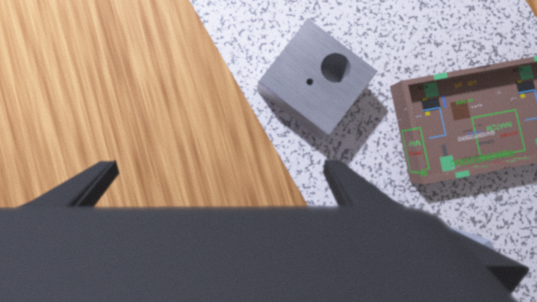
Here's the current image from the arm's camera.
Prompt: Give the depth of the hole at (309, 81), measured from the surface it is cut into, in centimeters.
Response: 1.1

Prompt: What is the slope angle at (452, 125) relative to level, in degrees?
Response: 0

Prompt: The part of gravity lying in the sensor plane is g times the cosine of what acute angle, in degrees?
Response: 85

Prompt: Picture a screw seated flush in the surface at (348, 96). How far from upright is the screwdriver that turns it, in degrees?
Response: 0

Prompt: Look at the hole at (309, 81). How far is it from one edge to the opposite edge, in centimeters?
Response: 0.6

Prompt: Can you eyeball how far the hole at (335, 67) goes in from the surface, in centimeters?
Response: 2.5

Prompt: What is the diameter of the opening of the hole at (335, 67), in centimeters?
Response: 2.4

